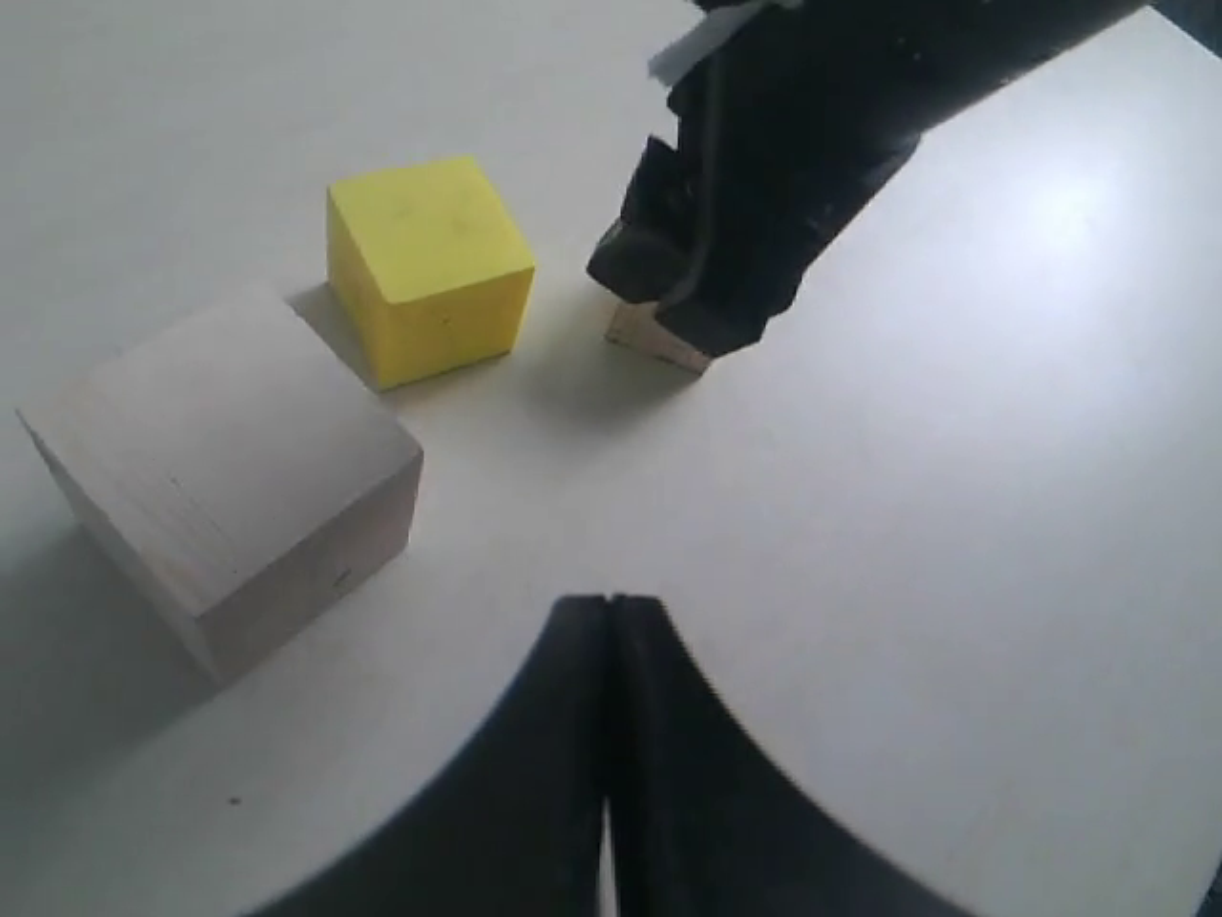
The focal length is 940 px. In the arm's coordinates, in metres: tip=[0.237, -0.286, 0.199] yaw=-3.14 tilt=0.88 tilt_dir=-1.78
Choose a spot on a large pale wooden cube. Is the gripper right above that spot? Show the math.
Large pale wooden cube: at (231, 470)
Spot straight below the gripper: (440, 829)
Error right in the picture ≈ -0.075 m
Error up in the picture ≈ 0.084 m
Picture right, in the arm's axes = (cos(yaw), sin(yaw)) = (cos(-3.14), sin(-3.14)) = (-1.000, -0.002)
Picture up, in the arm's axes = (-sin(yaw), cos(yaw)) = (0.002, -1.000)
Move = error right * picture right + error up * picture up = -0.075 * (-1.000, -0.002) + 0.084 * (0.002, -1.000) = (0.075, -0.084) m
Goal = tip + move = (0.237, -0.286) + (0.075, -0.084) = (0.312, -0.370) m
Distance to move = sqrt(0.075^2 + (-0.084)^2) = 0.113 m
Lined up (within 0.02 m)? 0.113 >= 0.02, so no
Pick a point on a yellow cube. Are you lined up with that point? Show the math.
Yellow cube: at (426, 262)
Spot straight below the gripper: (440, 829)
Error right in the picture ≈ -0.028 m
Error up in the picture ≈ 0.185 m
Picture right, in the arm's axes = (cos(yaw), sin(yaw)) = (cos(-3.14), sin(-3.14)) = (-1.000, -0.002)
Picture up, in the arm's axes = (-sin(yaw), cos(yaw)) = (0.002, -1.000)
Move = error right * picture right + error up * picture up = -0.028 * (-1.000, -0.002) + 0.185 * (0.002, -1.000) = (0.028, -0.185) m
Goal = tip + move = (0.237, -0.286) + (0.028, -0.185) = (0.265, -0.471) m
Distance to move = sqrt(0.028^2 + (-0.185)^2) = 0.187 m
Lined up (within 0.02 m)? 0.187 >= 0.02, so no
